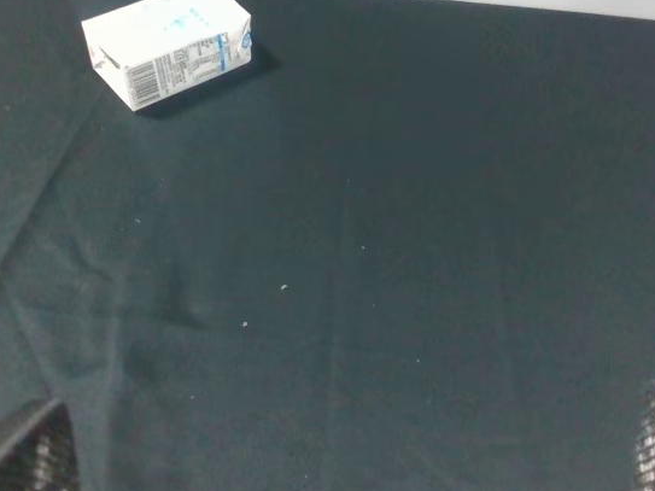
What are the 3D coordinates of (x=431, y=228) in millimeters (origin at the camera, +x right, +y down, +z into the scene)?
(62, -10, 437)

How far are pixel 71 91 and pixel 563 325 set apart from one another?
0.363 m

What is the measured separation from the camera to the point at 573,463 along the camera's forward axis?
344mm

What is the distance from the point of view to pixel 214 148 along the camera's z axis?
1.571 ft

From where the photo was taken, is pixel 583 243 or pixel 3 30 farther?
pixel 3 30

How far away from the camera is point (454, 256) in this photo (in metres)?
0.424

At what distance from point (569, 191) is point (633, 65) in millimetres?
150

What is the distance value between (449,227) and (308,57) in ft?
0.624

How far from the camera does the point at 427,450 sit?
0.347 meters

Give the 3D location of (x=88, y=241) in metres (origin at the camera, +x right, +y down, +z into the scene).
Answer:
(-0.140, -0.002, 0.425)

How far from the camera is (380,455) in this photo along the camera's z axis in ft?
1.131

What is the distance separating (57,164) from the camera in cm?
46.6

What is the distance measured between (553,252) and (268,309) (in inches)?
6.66

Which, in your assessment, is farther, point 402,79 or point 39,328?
point 402,79

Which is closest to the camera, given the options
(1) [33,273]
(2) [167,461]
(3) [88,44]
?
(2) [167,461]

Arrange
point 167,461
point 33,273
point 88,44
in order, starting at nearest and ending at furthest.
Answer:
point 167,461 < point 33,273 < point 88,44

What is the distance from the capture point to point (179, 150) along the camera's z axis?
0.477 metres

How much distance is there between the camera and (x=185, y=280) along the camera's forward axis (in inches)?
16.08

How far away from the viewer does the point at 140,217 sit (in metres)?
0.438

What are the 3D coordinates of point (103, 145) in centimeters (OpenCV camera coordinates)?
(-14.8, -6.6, 47.9)

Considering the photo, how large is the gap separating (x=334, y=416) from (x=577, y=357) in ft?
0.429

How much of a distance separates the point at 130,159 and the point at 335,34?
0.197 meters

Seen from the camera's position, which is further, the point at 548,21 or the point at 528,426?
the point at 548,21
